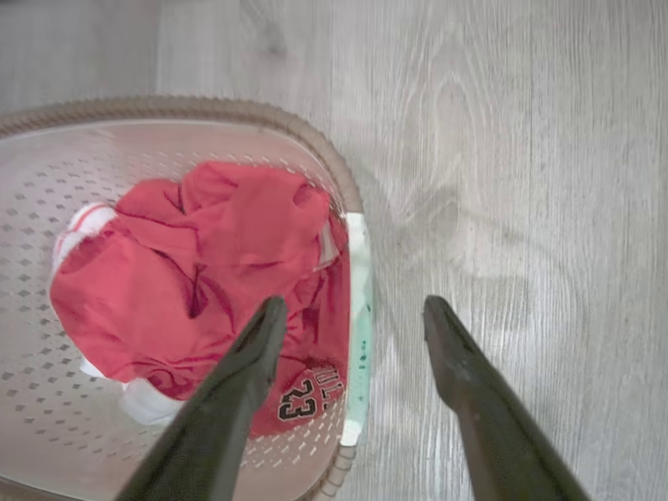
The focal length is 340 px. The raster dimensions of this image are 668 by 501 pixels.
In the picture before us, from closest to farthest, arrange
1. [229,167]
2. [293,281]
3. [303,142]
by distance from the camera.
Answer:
[303,142] < [229,167] < [293,281]

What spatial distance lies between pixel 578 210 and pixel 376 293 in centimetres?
19.3

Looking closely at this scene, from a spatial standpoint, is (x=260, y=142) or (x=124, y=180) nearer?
(x=260, y=142)

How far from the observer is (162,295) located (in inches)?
10.76

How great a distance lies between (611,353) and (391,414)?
20.1 cm

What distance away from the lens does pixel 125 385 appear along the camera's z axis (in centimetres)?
29.9

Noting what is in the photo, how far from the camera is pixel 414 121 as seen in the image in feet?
1.029

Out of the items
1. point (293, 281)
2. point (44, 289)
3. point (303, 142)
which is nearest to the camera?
point (303, 142)

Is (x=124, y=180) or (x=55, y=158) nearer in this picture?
(x=55, y=158)

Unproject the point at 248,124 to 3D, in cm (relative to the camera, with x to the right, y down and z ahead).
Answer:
(-4.6, -6.8, 18.7)

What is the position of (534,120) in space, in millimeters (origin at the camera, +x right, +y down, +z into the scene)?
(180, -117, 296)

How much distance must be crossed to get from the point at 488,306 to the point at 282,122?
0.236 metres

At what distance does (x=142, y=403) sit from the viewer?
10.88 inches

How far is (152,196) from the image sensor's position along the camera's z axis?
272 mm

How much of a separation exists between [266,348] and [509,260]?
273mm

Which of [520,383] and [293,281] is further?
[520,383]

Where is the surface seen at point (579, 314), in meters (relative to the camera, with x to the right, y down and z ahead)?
(0.215, 0.057, 0.288)

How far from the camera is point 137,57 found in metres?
0.361

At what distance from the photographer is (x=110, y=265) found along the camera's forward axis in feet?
0.904

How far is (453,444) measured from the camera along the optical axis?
307 mm

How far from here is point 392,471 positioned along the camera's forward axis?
12.27 inches

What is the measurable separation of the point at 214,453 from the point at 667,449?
404 millimetres

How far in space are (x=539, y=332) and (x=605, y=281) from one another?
72 millimetres
